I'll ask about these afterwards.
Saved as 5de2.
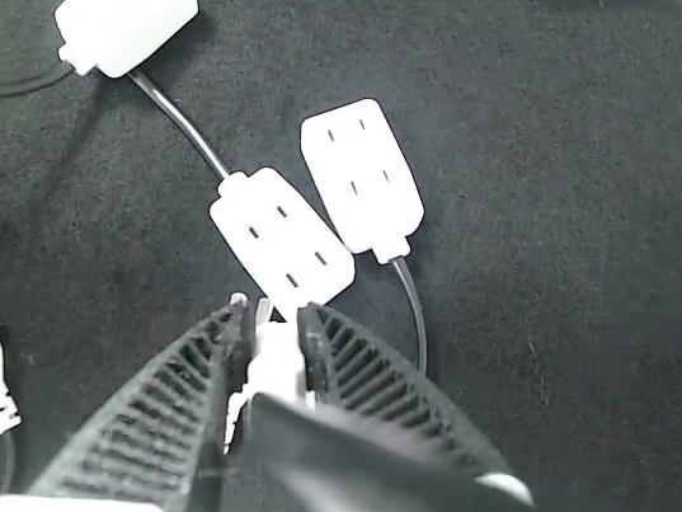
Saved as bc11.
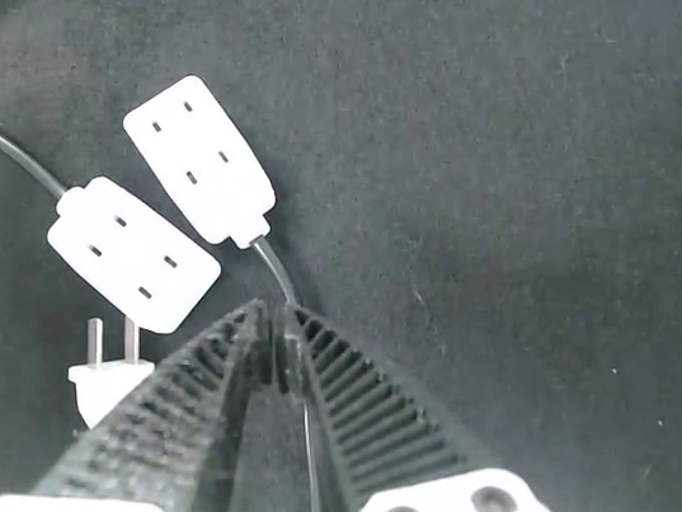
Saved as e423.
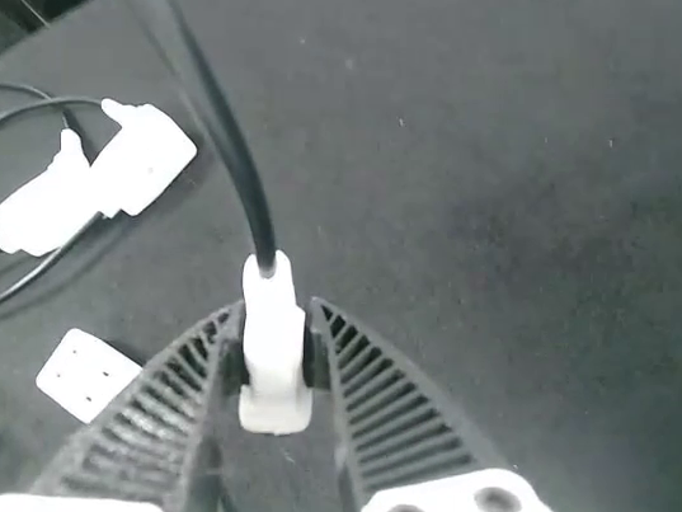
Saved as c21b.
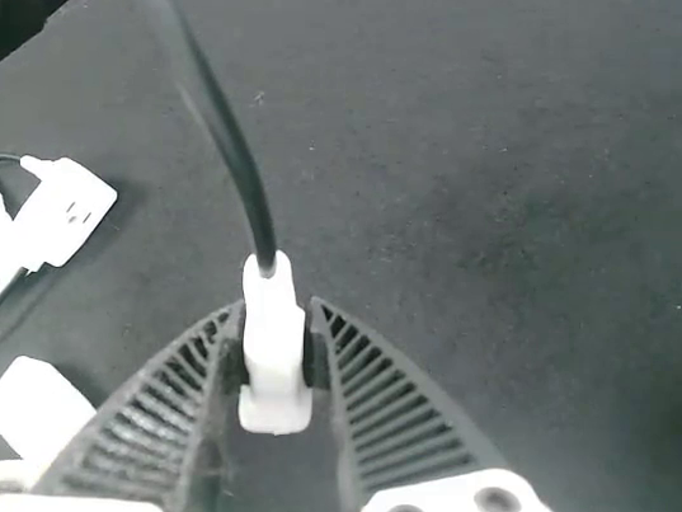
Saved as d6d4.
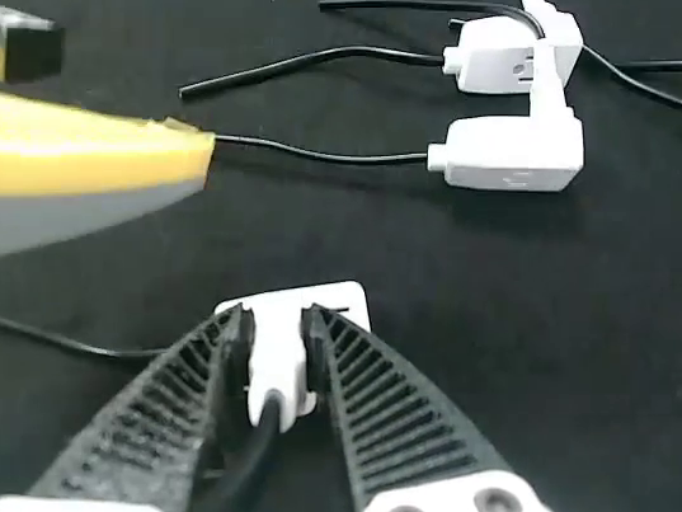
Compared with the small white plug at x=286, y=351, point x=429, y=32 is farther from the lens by 165 millimeters.
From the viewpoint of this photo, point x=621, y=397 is 196 millimeters away.
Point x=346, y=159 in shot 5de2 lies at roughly 196 millimeters from the camera.
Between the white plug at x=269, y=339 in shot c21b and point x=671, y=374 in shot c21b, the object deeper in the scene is point x=671, y=374 in shot c21b.
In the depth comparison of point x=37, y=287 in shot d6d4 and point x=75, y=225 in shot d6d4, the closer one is point x=75, y=225 in shot d6d4.
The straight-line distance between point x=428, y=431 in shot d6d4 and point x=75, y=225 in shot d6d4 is 67 millimeters.
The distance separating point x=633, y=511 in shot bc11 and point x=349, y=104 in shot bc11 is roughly 153 millimeters.
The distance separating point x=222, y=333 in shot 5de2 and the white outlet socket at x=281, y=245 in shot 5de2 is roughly 64 millimeters.
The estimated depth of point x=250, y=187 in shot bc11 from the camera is 177 millimeters.
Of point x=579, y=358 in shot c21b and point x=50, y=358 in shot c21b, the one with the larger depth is point x=50, y=358 in shot c21b.
